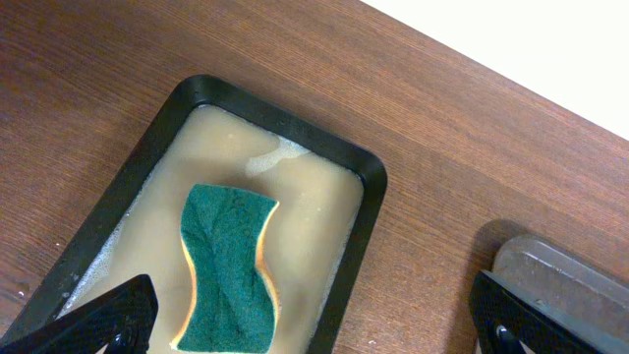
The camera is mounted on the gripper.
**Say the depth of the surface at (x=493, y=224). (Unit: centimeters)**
The surface at (x=493, y=224) sits about 33.1 centimeters away.

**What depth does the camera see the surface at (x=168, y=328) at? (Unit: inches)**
Close to 9.2 inches.

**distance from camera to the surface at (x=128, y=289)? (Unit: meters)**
That's 0.082 meters.

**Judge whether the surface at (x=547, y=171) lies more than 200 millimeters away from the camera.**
Yes

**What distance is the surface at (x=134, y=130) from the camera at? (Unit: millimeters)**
I'd estimate 279 millimeters.

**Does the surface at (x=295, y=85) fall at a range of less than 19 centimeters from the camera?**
No

